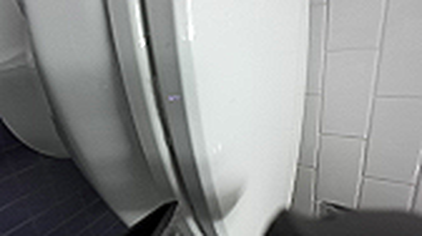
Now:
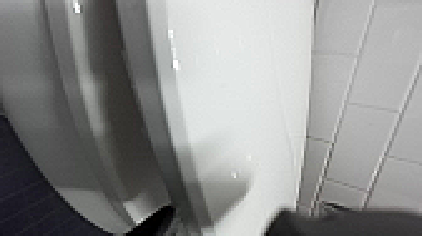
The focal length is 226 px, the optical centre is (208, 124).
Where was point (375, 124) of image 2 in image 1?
[409, 113]
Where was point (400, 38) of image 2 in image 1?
out of view
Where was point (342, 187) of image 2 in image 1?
[385, 183]
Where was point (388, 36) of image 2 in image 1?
[407, 24]
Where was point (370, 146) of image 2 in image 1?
[408, 137]
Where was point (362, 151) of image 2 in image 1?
[401, 143]
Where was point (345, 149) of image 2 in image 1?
[381, 143]
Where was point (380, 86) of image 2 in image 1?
[408, 75]
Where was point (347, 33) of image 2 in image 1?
[364, 28]
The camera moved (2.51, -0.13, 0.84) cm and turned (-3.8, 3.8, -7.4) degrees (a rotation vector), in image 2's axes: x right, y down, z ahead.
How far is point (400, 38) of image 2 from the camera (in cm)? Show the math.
Match in image 1: out of view, so can't triangulate
Estimated depth ≈ 36.0 cm
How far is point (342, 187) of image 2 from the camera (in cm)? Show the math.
Match in image 1: (385, 183)
Lens distortion: small
Corrected for the turn = (385, 183) rotated by (3.8, -3.8, 7.4) degrees = (352, 185)
Shift in x = 352 − 342 = 10 px
Pixels from centre = 352 − 208 = 144 px
Depth = (focal length × move right − pixels from centre × move ahead) ÷ shift = (226 × 2.51 − 144 × 0.84) ÷ 10 = (567.26 − 120.96) ÷ 10 = 446.3 ÷ 10 = 44.6 cm
